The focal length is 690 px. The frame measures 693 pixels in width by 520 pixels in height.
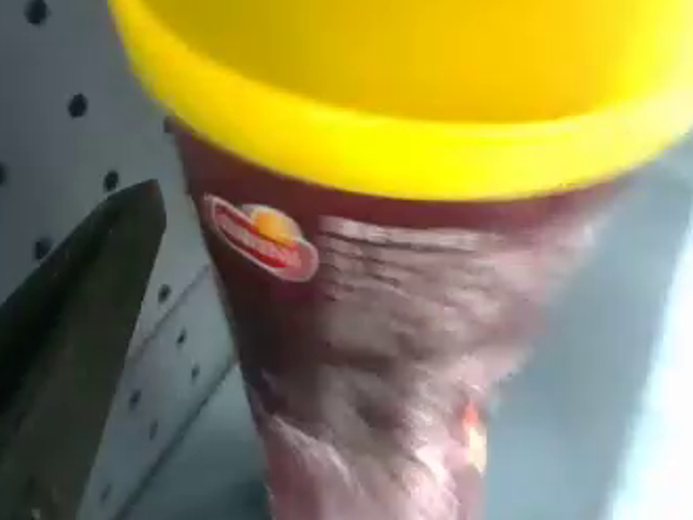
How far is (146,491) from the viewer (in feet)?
0.818

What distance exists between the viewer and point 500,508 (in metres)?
0.239

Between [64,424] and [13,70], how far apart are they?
3.75 inches

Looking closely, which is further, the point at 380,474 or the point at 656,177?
the point at 656,177

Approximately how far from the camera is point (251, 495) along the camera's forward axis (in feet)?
0.804

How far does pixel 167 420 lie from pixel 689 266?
235 millimetres

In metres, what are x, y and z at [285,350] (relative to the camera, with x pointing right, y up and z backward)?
(-0.009, -0.014, -0.109)

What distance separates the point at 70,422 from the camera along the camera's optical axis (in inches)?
3.52

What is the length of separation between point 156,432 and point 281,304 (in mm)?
171

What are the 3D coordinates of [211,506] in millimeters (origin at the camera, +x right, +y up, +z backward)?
(-47, -87, -245)

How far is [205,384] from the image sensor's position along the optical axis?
10.54 inches

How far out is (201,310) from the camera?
0.813ft

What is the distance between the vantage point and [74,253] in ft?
0.329

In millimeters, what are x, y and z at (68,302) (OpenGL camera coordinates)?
(-37, -6, -94)

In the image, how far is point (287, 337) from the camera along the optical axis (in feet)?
0.348

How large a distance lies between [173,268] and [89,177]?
0.173 feet

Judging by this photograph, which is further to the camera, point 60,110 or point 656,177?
point 656,177

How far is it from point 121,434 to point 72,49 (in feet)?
0.427

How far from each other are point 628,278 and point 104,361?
25.8 centimetres

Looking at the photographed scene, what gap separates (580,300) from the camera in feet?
0.967
